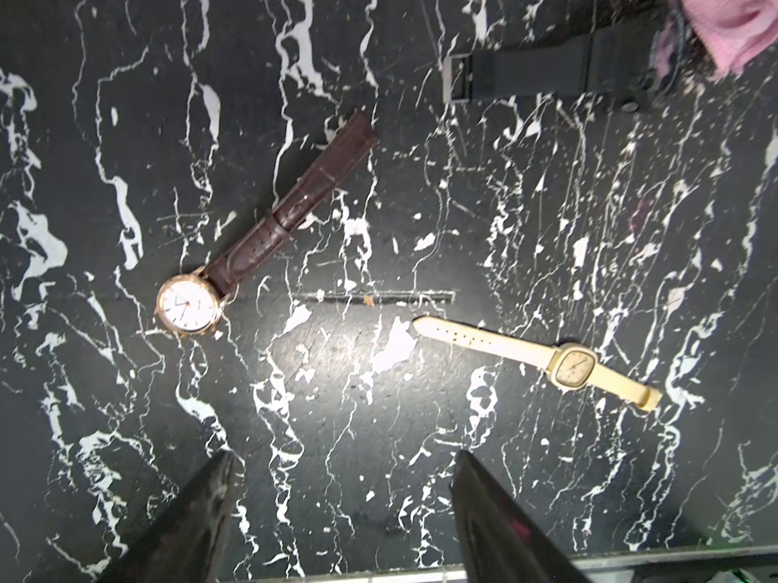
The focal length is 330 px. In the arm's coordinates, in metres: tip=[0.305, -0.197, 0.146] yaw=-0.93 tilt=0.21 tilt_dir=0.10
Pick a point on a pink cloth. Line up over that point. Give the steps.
Pink cloth: pixel (729, 41)
Where the gripper would land: (326, 307)
Error right in the picture ≈ 0.234 m
Error up in the picture ≈ 0.148 m
Picture right, in the arm's axes = (cos(yaw), sin(yaw)) = (cos(-0.93), sin(-0.93)) = (0.598, -0.802)
Picture up, in the arm's axes = (-sin(yaw), cos(yaw)) = (0.802, 0.598)
Move = error right × picture right + error up × picture up = 0.234 × (0.598, -0.802) + 0.148 × (0.802, 0.598) = (0.259, -0.099) m
Target = tip + move = (0.305, -0.197) + (0.259, -0.099) = (0.564, -0.296) m
Distance to move = √(0.259² + (-0.099)²) = 0.277 m
Lined up to begin with (within 0.02 m)? 0.277 ≥ 0.02, so no
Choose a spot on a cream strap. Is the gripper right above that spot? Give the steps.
Cream strap: pixel (605, 379)
Where the gripper would land: (326, 307)
Error right in the picture ≈ 0.220 m
Error up in the picture ≈ -0.066 m
Picture right, in the arm's axes = (cos(yaw), sin(yaw)) = (cos(-0.93), sin(-0.93)) = (0.598, -0.802)
Picture up, in the arm's axes = (-sin(yaw), cos(yaw)) = (0.802, 0.598)
Move = error right × picture right + error up × picture up = 0.220 × (0.598, -0.802) + (-0.066) × (0.802, 0.598) = (0.079, -0.216) m
Target = tip + move = (0.305, -0.197) + (0.079, -0.216) = (0.384, -0.413) m
Distance to move = √(0.079² + (-0.216)²) = 0.230 m
Lined up (within 0.02 m)? 0.230 ≥ 0.02, so no
